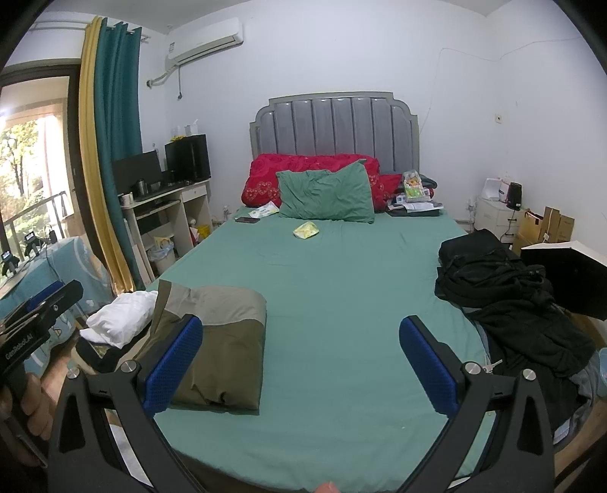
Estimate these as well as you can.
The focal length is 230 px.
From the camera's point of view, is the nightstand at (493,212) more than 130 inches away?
No.
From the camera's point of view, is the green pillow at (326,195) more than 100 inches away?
No.
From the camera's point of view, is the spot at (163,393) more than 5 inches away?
No.
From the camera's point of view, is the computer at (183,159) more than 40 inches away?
Yes.
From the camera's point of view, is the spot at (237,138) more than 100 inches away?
No.
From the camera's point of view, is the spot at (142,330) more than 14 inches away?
Yes.
